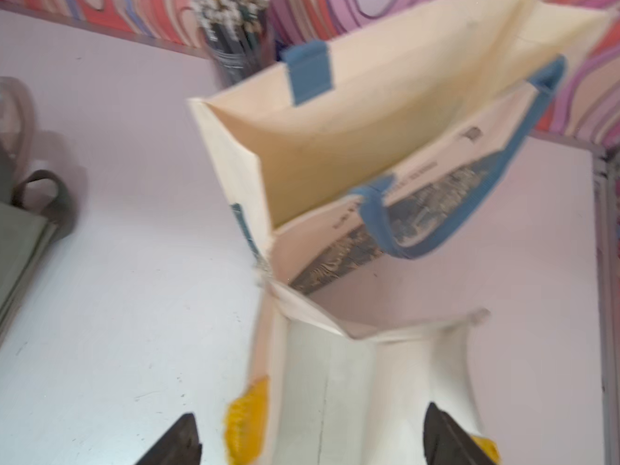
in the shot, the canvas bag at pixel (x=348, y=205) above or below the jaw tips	above
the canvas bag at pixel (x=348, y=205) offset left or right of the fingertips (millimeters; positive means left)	-19
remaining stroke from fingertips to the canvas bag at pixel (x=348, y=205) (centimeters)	14
